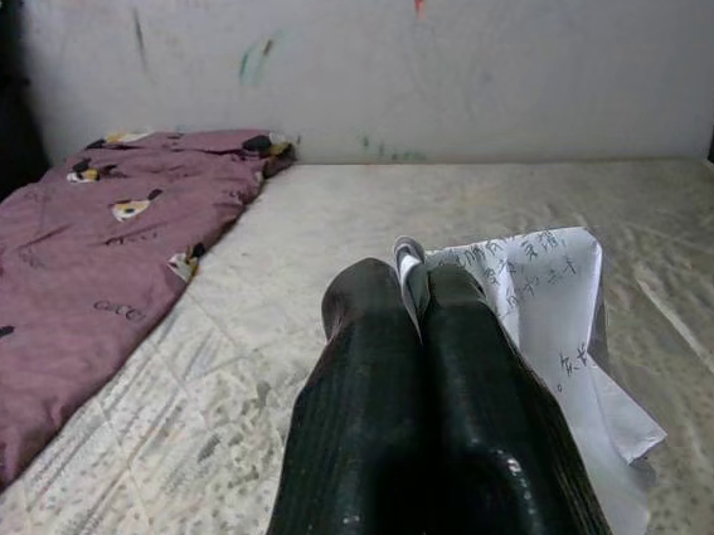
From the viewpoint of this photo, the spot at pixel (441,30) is 117.9 centimetres away.
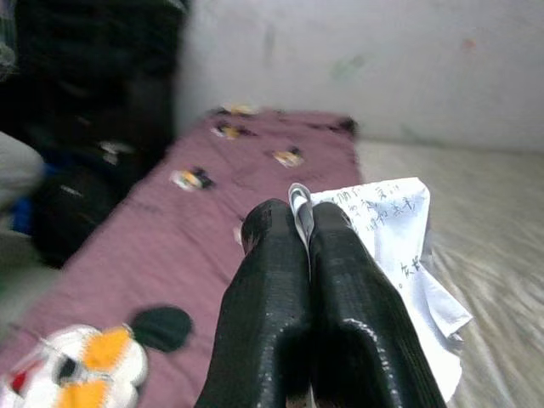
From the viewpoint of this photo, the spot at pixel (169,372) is 44.8 centimetres away.
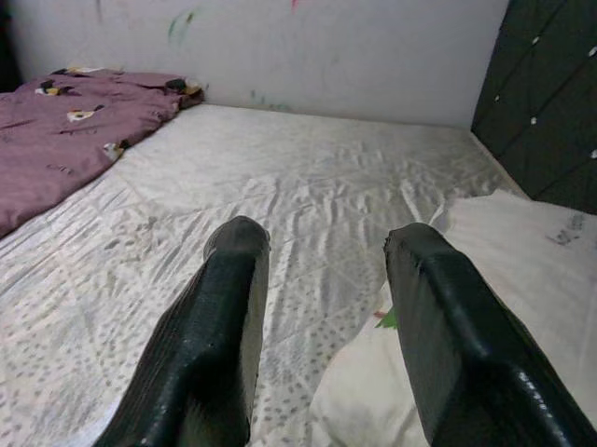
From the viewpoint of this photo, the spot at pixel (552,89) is 91.6 centimetres away.
